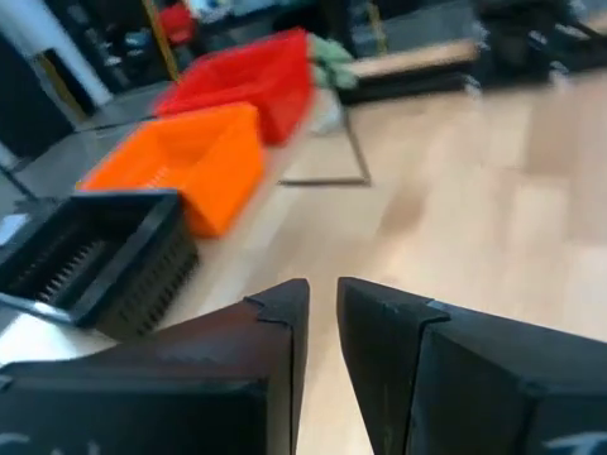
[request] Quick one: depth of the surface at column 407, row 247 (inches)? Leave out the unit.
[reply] 19.8
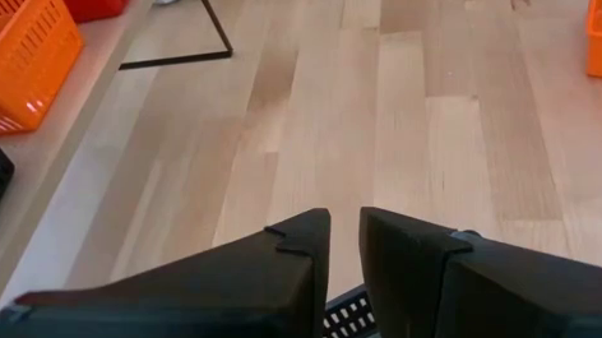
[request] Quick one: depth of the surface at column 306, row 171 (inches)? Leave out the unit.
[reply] 16.5
